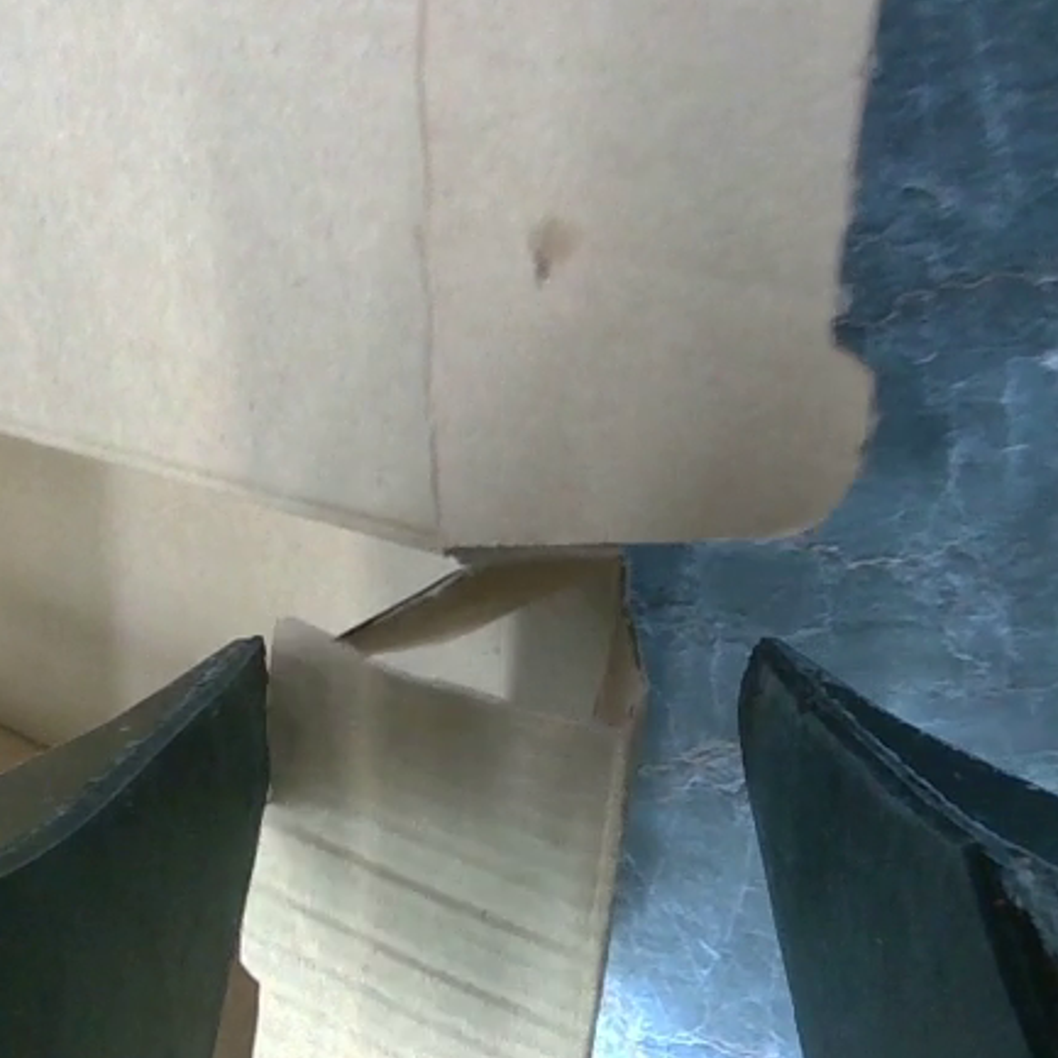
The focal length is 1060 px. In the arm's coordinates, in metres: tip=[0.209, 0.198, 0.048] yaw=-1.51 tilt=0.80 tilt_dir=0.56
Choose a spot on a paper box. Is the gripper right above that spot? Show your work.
Paper box: pixel (35, 575)
Spot straight below the gripper: (503, 659)
Offset right in the image ≈ -0.138 m
Offset up in the image ≈ -0.010 m, ignoring height (the point only appears above the landing spot because of the viewpoint)
Image right, in the arm's axes = (cos(yaw), sin(yaw)) = (cos(-1.51), sin(-1.51)) = (0.061, -0.998)
Image up, in the arm's axes = (-sin(yaw), cos(yaw)) = (0.998, 0.061)
Move = offset right · image right + offset up · image up = -0.138 · (0.061, -0.998) + (-0.010) · (0.998, 0.061) = (-0.018, 0.137) m
New position = tip + move = (0.209, 0.198) + (-0.018, 0.137) = (0.191, 0.335) m
Distance to move = √((-0.018)² + 0.137²) = 0.138 m
Lined up (within 0.02 m)? 0.138 ≥ 0.02, so no
